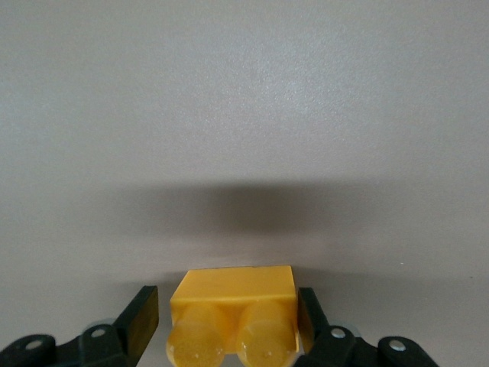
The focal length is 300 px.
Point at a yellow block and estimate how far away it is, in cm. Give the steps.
Position in the image: (228, 310)
Edges: (172, 316), (296, 316)
Apparent span = 296 - 172 = 124 px
Actual span: about 6.0 cm
Depth = focal length * actual span / apparent span = 300 * 6.0 / 124 = 14.5 cm
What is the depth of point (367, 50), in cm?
15.7
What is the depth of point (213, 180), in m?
0.171
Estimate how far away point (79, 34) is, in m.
0.163
